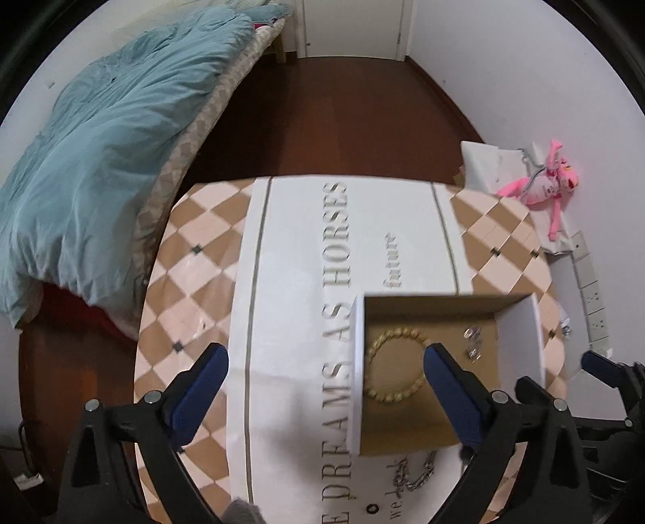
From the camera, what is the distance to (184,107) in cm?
34.4

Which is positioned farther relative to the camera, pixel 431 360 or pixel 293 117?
pixel 293 117

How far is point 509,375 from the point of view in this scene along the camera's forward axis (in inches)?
7.58

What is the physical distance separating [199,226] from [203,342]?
0.149 meters

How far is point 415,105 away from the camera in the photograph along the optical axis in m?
1.154

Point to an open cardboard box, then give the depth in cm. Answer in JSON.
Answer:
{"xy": [520, 339], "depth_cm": 18.5}

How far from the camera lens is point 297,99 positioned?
116.4 cm

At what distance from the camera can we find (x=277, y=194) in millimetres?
304

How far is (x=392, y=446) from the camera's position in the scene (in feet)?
0.493

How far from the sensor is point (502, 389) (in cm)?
19.9

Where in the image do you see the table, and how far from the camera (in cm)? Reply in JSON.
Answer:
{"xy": [194, 250], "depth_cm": 27.5}

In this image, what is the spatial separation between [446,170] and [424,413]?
1.044 metres

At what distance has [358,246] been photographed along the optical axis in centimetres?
27.4

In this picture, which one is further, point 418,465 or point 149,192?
point 149,192

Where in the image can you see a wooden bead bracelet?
(395, 365)

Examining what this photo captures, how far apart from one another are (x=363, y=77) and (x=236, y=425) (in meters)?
1.908

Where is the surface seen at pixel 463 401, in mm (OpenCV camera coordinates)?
(50, 46, 70)

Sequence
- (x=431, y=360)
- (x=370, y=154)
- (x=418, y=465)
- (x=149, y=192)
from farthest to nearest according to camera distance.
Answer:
1. (x=370, y=154)
2. (x=149, y=192)
3. (x=418, y=465)
4. (x=431, y=360)

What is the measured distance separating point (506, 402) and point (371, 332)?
175 mm

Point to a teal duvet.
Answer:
(93, 149)

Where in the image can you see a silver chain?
(419, 474)

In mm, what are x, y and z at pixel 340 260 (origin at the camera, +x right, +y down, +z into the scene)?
(18, -14, 267)
